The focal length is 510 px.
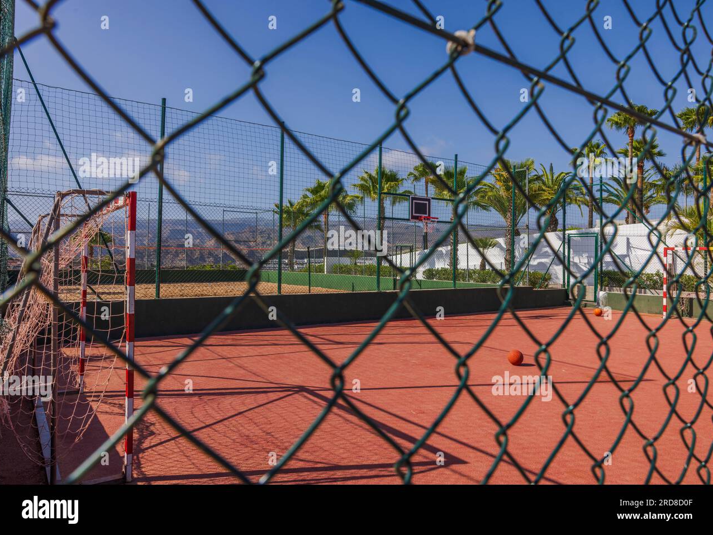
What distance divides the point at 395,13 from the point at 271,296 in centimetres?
1052

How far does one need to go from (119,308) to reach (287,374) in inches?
192

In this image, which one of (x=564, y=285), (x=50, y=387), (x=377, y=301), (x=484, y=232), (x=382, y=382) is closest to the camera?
(x=50, y=387)

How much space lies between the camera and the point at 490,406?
5.02 meters

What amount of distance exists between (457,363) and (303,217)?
15472mm

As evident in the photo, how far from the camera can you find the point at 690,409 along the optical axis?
5.00m

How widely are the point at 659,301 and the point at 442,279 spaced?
904 centimetres

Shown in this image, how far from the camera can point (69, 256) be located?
5343 millimetres

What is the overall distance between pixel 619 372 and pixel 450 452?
4100 mm

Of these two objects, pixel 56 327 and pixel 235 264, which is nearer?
pixel 56 327

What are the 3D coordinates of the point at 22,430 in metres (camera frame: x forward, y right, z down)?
(4.42, -2.91, 1.42)

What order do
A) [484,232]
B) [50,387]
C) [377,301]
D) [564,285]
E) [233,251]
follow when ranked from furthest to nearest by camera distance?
1. [484,232]
2. [564,285]
3. [377,301]
4. [50,387]
5. [233,251]

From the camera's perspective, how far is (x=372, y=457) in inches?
148

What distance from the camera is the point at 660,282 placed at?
16381mm

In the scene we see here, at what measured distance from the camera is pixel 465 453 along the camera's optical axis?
3.83 metres

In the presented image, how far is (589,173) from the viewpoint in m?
1.74

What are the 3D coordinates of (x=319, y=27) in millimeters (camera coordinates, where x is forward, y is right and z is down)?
(757, -55, -358)

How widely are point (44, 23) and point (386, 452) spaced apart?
378 cm

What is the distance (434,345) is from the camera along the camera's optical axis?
8.89 m

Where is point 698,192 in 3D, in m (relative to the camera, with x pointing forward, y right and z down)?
(1.89, 1.27, -0.28)

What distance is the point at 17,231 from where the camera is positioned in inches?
364

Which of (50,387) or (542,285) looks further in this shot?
(542,285)

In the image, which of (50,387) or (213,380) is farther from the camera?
(213,380)
